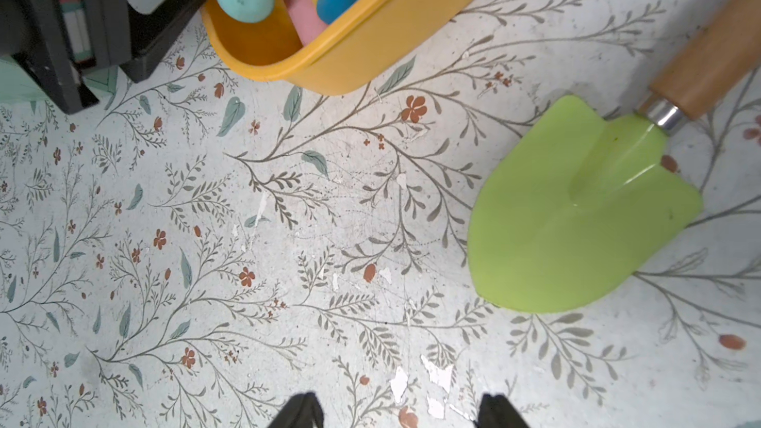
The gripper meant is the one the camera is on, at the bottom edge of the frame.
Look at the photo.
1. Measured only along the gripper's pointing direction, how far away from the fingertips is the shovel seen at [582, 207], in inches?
3.4
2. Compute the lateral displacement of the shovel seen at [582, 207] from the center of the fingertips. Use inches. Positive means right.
+3.3
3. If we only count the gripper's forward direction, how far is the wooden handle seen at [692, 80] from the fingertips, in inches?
3.1
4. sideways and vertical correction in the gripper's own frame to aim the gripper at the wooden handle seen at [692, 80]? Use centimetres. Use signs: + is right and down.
[+11.1, -7.1]
